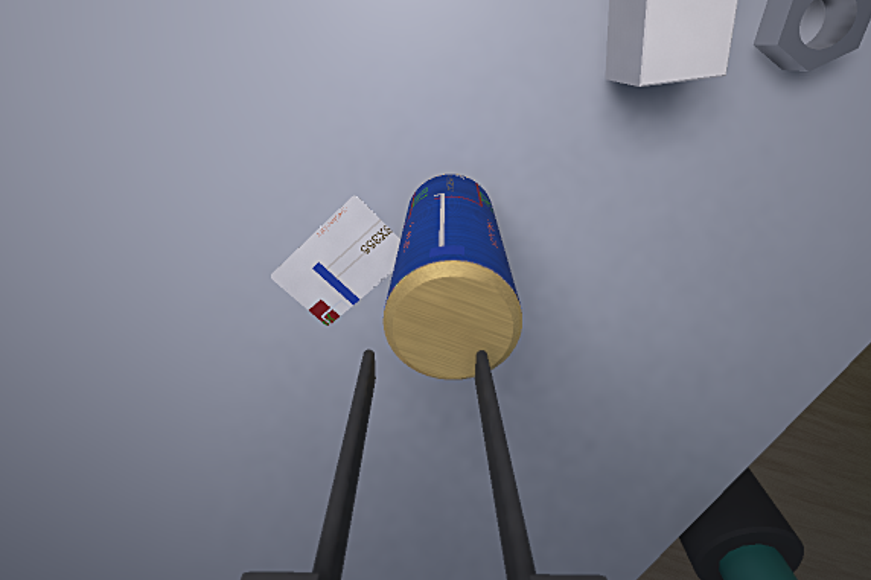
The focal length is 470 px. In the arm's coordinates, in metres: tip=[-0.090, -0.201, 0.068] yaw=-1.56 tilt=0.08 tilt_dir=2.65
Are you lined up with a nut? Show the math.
Nut: pixel (836, 28)
Where the gripper would land: (425, 355)
Gap right in the picture: about 0.197 m
Gap up in the picture: about 0.114 m
Picture right, in the arm's axes = (cos(yaw), sin(yaw)) = (cos(-1.56), sin(-1.56)) = (0.011, -1.000)
Picture up, in the arm's axes = (-sin(yaw), cos(yaw)) = (1.000, 0.011)
Move = gap right * picture right + gap up * picture up = 0.197 * (0.011, -1.000) + 0.114 * (1.000, 0.011) = (0.116, -0.196) m
New position = tip + move = (-0.090, -0.201) + (0.116, -0.196) = (0.026, -0.397) m
Distance to move = sqrt(0.116^2 + (-0.196)^2) = 0.228 m
Lined up (within 0.02 m)? 0.228 >= 0.02, so no
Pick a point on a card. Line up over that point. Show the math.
Card: pixel (340, 262)
Where the gripper would land: (425, 355)
Gap right in the picture: about -0.062 m
Gap up in the picture: about -0.022 m, ignoring height (the point only appears above the landing spot because of the viewpoint)
Picture right, in the arm's axes = (cos(yaw), sin(yaw)) = (cos(-1.56), sin(-1.56)) = (0.011, -1.000)
Picture up, in the arm's axes = (-sin(yaw), cos(yaw)) = (1.000, 0.011)
Move = gap right * picture right + gap up * picture up = -0.062 * (0.011, -1.000) + (-0.022) * (1.000, 0.011) = (-0.023, 0.062) m
New position = tip + move = (-0.090, -0.201) + (-0.023, 0.062) = (-0.113, -0.139) m
Distance to move = sqrt((-0.023)^2 + 0.062^2) = 0.066 m
Lined up to begin with (within 0.02 m)? 0.066 >= 0.02, so no
